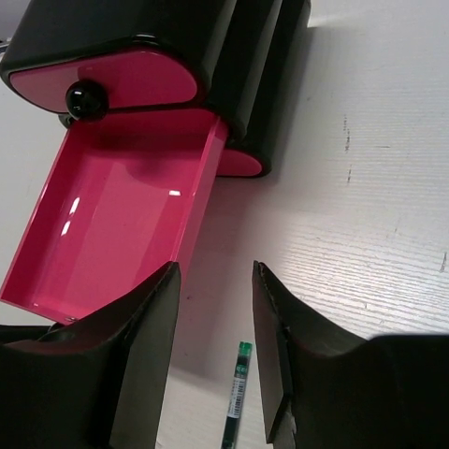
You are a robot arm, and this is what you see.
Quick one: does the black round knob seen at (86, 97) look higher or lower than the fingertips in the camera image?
Higher.
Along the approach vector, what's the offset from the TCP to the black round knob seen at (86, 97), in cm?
15.6 cm.
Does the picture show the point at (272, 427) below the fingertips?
Yes.
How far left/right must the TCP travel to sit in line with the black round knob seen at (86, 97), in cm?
Left: 9.9 cm.
